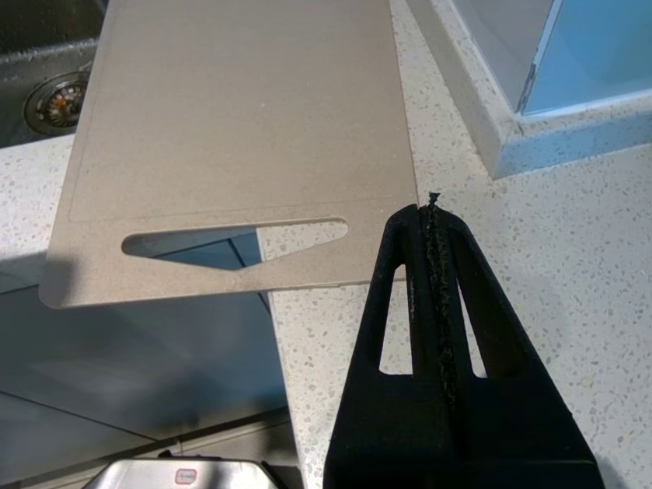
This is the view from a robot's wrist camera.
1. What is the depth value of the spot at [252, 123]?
38.5 cm
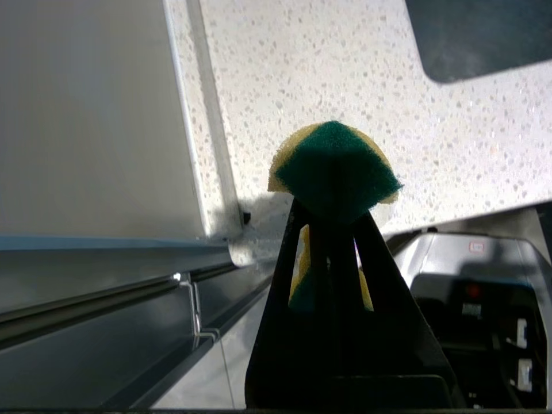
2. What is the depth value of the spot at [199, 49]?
26.7 cm
